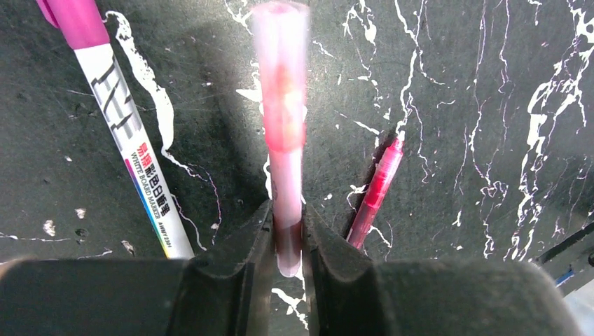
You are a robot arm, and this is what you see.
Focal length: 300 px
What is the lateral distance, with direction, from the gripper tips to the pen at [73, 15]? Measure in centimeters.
Left by 5.8 centimeters
